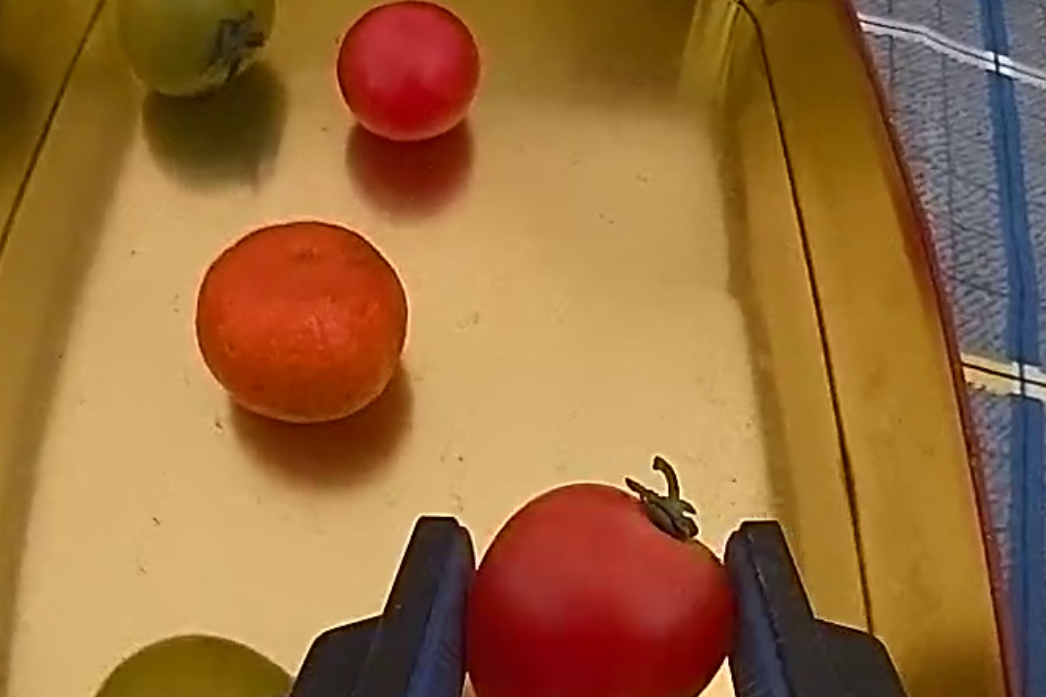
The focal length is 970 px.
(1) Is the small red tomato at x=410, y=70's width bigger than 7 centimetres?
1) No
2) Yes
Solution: 1) No
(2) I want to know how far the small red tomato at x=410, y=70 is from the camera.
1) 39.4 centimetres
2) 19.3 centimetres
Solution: 2) 19.3 centimetres
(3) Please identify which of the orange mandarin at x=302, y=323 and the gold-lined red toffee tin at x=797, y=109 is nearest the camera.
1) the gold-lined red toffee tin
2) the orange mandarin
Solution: 2) the orange mandarin
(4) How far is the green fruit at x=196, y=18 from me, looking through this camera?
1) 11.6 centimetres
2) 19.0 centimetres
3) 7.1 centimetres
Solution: 2) 19.0 centimetres
